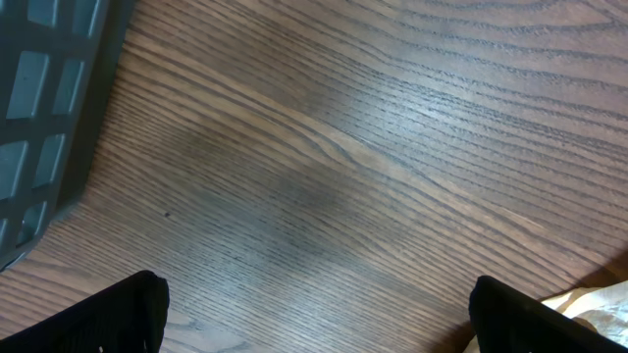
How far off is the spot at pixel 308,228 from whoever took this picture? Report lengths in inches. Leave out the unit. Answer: 8.2
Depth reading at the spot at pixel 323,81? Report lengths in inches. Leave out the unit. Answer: 7.4
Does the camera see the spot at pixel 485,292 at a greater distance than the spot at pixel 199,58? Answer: no
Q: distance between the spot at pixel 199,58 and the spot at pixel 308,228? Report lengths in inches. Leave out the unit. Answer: 4.9
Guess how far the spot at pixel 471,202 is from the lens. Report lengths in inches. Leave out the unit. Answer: 7.9
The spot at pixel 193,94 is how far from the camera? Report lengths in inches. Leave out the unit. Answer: 7.6
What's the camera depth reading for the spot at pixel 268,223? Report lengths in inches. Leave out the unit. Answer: 8.2
